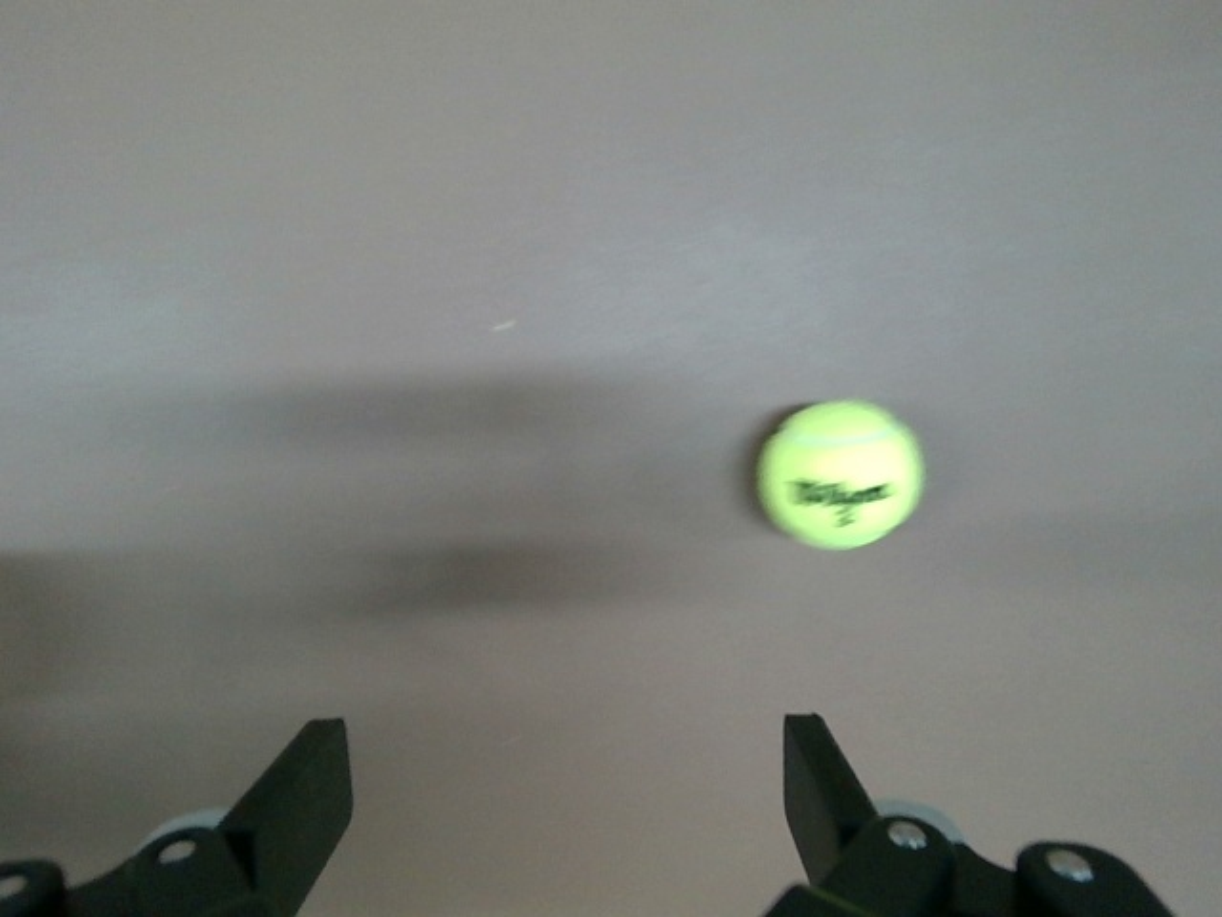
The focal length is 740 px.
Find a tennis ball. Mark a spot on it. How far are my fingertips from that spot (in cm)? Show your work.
Where the fingertips would meet: at (566, 730), depth ≈ 16.4 cm
Tennis ball: at (842, 469), depth ≈ 31.4 cm
Ahead = object depth − fingertip depth = 31.4 − 16.4 = 15.0 cm
Right of the fingertips ≈ 10.8 cm
Down from the fingertips ≈ -5.7 cm
Total distance = √(ahead² + right² + down²) = √(15.0² + 10.8² + (-5.7)²) = 19.3 cm
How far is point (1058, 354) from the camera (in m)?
0.367
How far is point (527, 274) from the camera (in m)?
0.359
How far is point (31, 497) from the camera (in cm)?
37.1
